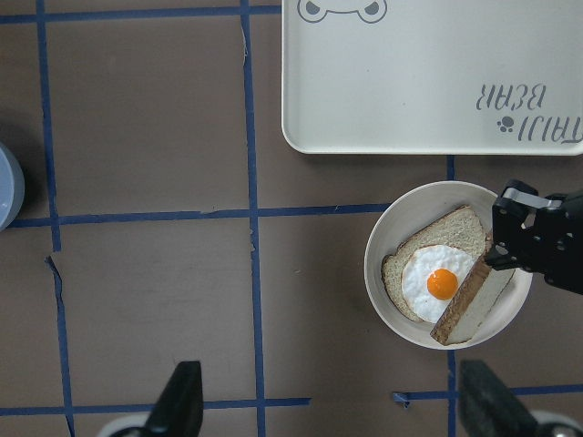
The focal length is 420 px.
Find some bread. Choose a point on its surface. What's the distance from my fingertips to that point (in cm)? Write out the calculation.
Where the fingertips would meet: pixel (326, 371), depth ≈ 16.0 cm
Bread: pixel (483, 286), depth ≈ 39.7 cm
Ahead = object depth − fingertip depth = 39.7 − 16.0 = 23.7 cm
Right of the fingertips ≈ 16.5 cm
Down from the fingertips ≈ 0.5 cm
Distance = √(ahead² + right² + down²) = √(23.7² + 16.5² + 0.5²) = 28.9 cm
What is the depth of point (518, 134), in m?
0.51
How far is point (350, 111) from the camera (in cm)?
50.0
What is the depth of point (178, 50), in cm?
49.5
